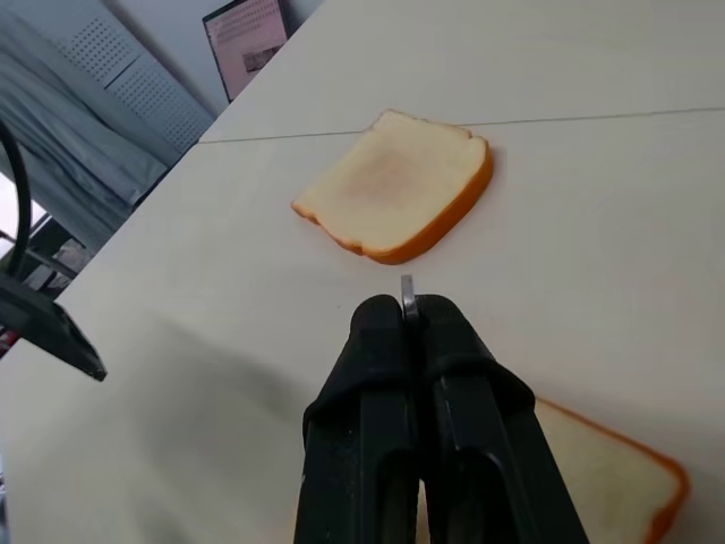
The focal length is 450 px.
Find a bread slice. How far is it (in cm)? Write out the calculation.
Location: (414, 175)
Endpoints: (341, 245), (458, 128)
Size in the image = √((458 − 341)² + (245 − 128)²) = 165 px
Physical size ≈ 10.6 cm
Depth = focal length × physical size ÷ size in the image = 450 × 10.6 ÷ 165 = 28.9 cm
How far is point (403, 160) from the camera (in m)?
0.298
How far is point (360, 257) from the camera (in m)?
0.280
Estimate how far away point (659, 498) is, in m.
0.130
